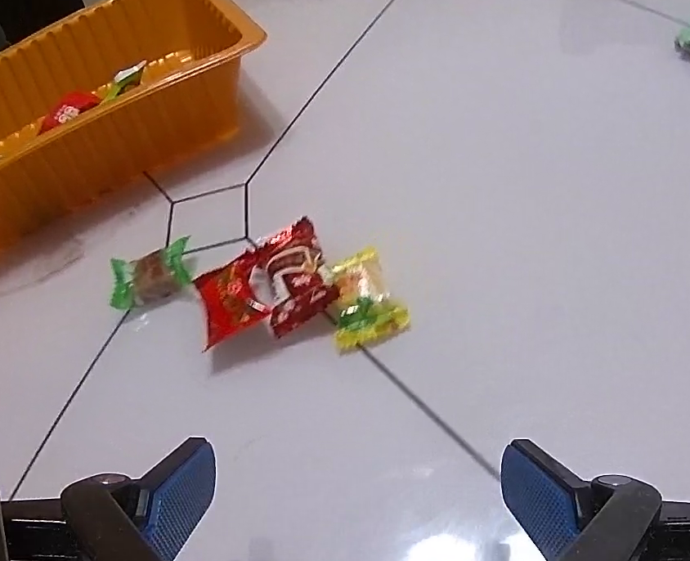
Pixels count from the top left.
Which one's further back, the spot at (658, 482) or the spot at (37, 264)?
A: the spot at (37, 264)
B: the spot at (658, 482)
A: the spot at (37, 264)
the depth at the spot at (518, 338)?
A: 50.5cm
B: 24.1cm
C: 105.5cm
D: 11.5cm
B: 24.1cm
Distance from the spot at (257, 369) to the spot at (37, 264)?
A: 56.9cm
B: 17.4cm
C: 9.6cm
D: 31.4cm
B: 17.4cm
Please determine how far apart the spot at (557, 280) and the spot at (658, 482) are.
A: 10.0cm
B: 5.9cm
A: 10.0cm
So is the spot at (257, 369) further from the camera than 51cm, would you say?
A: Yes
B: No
B: No
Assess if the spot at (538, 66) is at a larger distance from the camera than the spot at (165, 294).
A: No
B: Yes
B: Yes
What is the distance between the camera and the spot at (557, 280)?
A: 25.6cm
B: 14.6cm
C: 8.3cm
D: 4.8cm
A: 25.6cm
